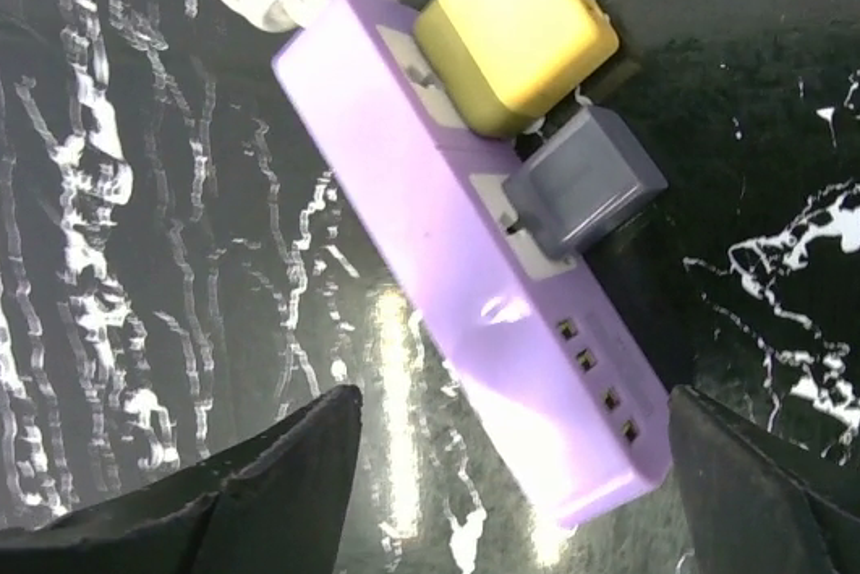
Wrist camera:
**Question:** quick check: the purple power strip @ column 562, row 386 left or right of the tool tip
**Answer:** right

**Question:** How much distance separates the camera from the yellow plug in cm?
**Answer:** 16.8

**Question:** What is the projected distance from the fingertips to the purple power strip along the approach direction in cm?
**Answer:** 0.7

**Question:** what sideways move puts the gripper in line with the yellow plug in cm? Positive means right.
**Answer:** 0.1

